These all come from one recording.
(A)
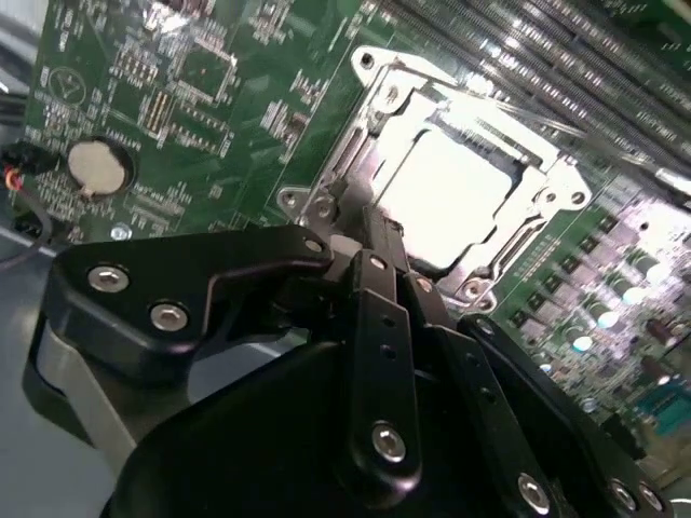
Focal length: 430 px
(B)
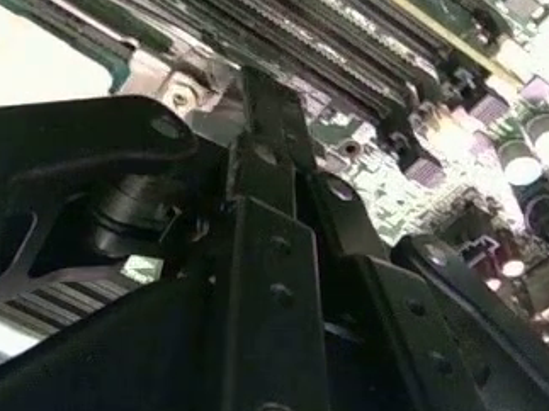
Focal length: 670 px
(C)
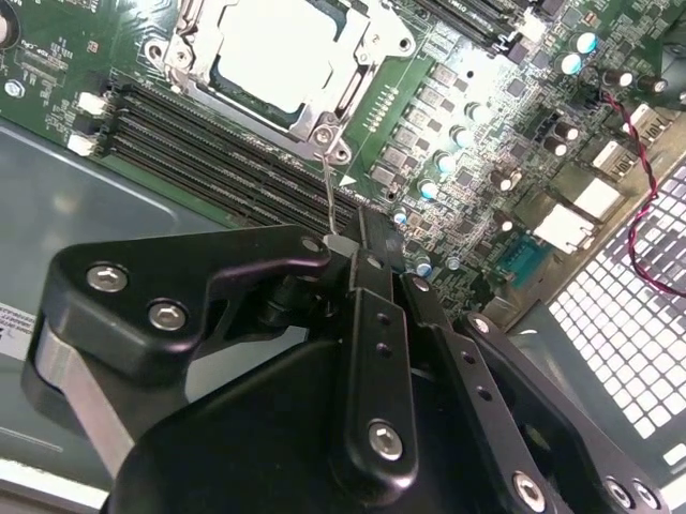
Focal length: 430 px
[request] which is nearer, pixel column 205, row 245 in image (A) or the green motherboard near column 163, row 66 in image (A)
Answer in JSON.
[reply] {"result": "pixel column 205, row 245 in image (A)"}
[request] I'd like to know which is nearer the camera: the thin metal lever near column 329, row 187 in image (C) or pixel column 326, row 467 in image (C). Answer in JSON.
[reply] {"result": "pixel column 326, row 467 in image (C)"}
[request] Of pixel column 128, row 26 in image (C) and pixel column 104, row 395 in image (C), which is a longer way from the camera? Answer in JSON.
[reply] {"result": "pixel column 128, row 26 in image (C)"}
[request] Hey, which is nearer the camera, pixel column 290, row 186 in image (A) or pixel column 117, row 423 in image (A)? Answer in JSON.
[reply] {"result": "pixel column 117, row 423 in image (A)"}
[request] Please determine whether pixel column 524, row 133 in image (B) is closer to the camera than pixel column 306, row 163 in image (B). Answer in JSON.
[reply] {"result": false}
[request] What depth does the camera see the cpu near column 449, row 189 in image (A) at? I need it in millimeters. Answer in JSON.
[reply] {"result_mm": 155}
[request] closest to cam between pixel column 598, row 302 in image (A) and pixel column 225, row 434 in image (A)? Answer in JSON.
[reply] {"result": "pixel column 225, row 434 in image (A)"}
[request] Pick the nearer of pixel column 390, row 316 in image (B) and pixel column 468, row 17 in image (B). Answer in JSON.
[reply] {"result": "pixel column 390, row 316 in image (B)"}
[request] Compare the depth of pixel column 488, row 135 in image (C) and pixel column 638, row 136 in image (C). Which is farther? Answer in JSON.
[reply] {"result": "pixel column 488, row 135 in image (C)"}
